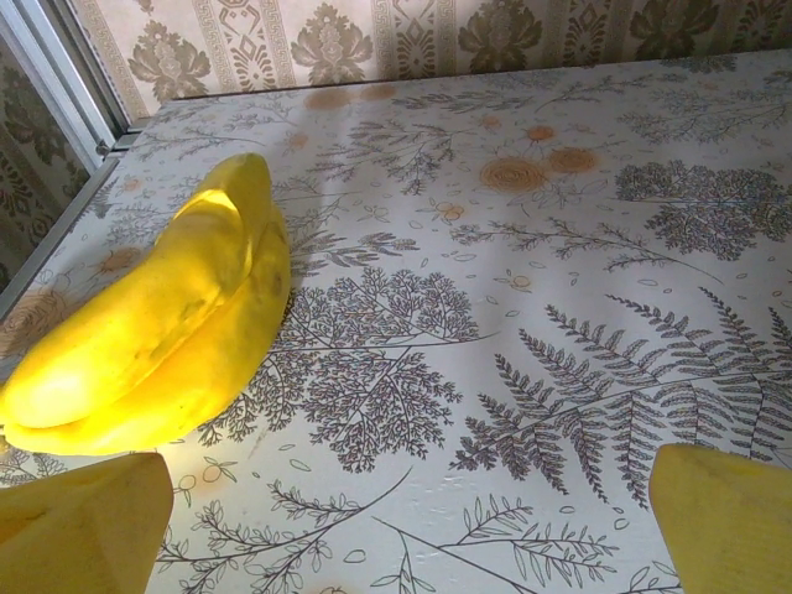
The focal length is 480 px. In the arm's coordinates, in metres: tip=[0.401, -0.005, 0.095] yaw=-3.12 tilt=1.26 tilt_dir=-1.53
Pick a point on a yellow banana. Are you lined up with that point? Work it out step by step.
Yellow banana: pixel (162, 322)
Where the gripper would land if it went straight down: (428, 592)
Gap right in the image ≈ -0.084 m
Gap up in the image ≈ 0.067 m
Image right, in the arm's axes = (cos(yaw), sin(yaw)) = (cos(-3.12), sin(-3.12)) = (-1.000, -0.022)
Image up, in the arm's axes = (-sin(yaw), cos(yaw)) = (0.022, -1.000)
Move = gap right · image right + gap up · image up = -0.084 · (-1.000, -0.022) + 0.067 · (0.022, -1.000) = (0.085, -0.065) m
New position = tip + move = (0.401, -0.005) + (0.085, -0.065) = (0.486, -0.070) m
Length of the move = √(0.085² + (-0.065)²) = 0.107 m
Lined up (within 0.02 m)? 0.107 ≥ 0.02, so no
